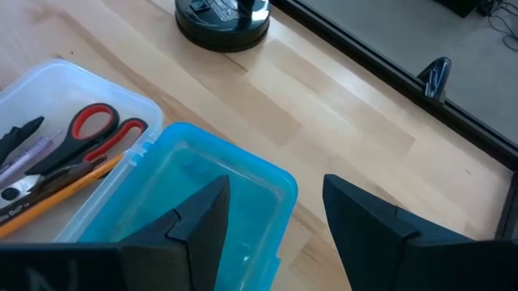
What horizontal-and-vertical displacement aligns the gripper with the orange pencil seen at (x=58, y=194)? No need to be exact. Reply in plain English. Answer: The move is 0.17 m left and 0.05 m down.
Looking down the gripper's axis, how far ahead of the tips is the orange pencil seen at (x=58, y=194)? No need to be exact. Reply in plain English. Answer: 0.08 m.
